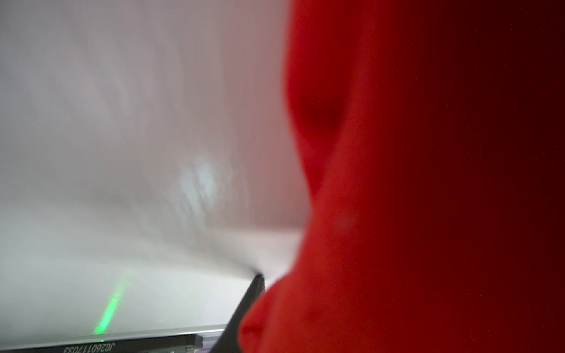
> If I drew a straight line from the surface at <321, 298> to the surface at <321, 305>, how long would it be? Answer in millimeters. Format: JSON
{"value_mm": 2}
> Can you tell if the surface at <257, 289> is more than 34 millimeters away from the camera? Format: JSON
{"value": true}
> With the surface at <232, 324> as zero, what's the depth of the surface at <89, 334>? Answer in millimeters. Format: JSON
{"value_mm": 100}
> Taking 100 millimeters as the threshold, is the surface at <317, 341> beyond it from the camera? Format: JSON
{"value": false}
